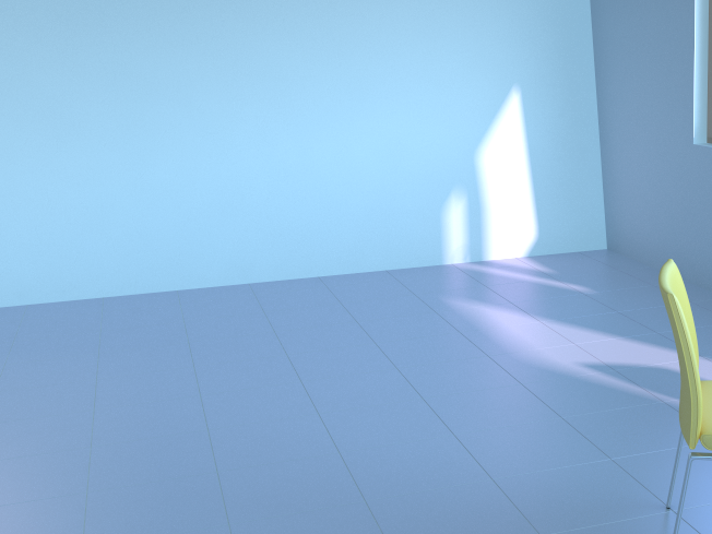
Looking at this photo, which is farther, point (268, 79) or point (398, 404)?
point (268, 79)

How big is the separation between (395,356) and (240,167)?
5.63 feet

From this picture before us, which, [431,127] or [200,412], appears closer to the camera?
[200,412]

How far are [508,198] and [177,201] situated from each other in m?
1.88

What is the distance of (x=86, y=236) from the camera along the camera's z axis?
5.20 m

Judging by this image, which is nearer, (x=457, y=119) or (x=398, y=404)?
(x=398, y=404)

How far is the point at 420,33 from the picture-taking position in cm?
539

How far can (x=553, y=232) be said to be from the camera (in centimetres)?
566

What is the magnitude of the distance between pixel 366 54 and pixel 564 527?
336 centimetres

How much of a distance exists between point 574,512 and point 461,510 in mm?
311

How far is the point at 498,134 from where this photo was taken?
554 cm

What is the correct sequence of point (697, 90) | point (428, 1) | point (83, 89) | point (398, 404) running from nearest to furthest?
point (398, 404) → point (697, 90) → point (83, 89) → point (428, 1)

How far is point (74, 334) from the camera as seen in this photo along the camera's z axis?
15.2 feet

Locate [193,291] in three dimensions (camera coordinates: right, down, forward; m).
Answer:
(-0.88, 0.13, 5.31)

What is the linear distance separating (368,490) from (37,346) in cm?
220

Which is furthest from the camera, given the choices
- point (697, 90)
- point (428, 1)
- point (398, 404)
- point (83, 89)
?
point (428, 1)

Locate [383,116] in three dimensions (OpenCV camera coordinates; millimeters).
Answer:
(156, -843, 5381)

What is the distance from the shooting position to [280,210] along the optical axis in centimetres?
535

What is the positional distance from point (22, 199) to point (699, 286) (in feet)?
11.5

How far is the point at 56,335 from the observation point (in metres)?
4.62

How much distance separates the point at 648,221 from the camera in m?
5.23

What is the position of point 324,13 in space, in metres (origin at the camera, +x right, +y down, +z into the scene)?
(-0.17, -1.39, 5.26)

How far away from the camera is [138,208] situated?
521 cm
